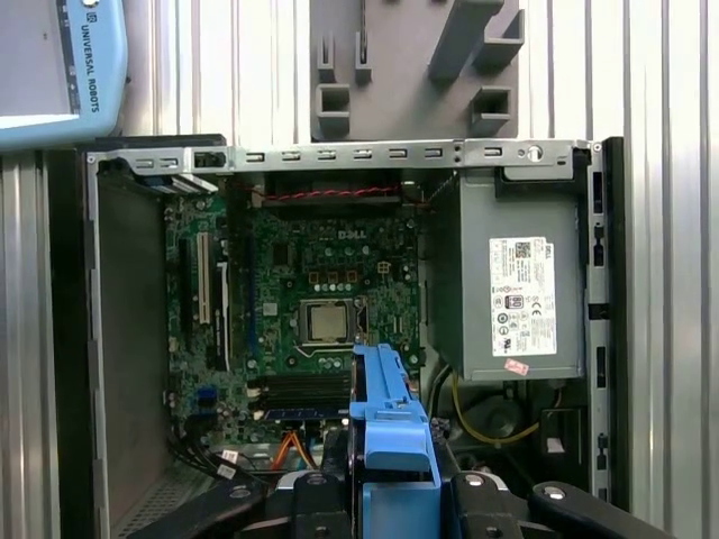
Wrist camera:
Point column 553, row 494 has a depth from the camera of 104 millimetres.
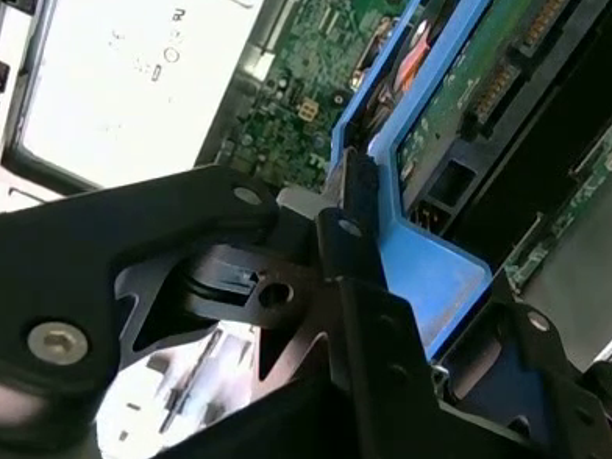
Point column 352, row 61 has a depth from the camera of 408 millimetres.
